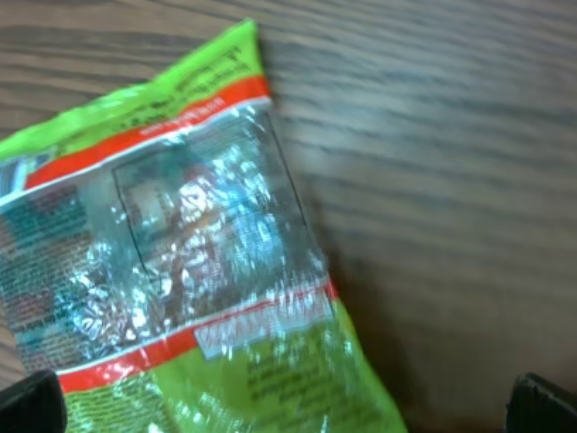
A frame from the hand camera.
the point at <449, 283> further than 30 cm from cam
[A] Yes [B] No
B

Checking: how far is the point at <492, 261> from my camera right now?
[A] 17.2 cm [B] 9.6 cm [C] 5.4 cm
A

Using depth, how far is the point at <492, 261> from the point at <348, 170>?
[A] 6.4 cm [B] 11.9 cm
A

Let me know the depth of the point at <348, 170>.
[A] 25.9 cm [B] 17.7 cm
B

